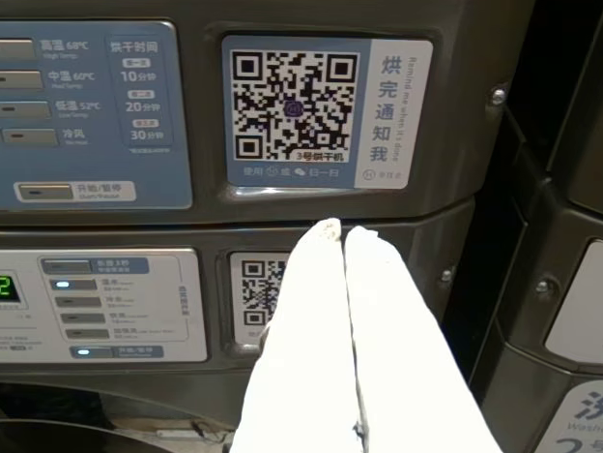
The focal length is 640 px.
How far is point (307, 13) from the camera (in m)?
0.282
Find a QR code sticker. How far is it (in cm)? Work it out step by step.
Pixel: (295, 86)
Edge pixels: (232, 105), (356, 107)
Size in pixels = √((356 − 232)² + (107 − 105)²) = 124 px
Actual size ≈ 6.1 cm
Depth = focal length × actual size / size in pixels = 640 × 6.1 / 124 = 31.5 cm
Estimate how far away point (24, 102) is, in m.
0.300
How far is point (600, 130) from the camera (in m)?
0.349
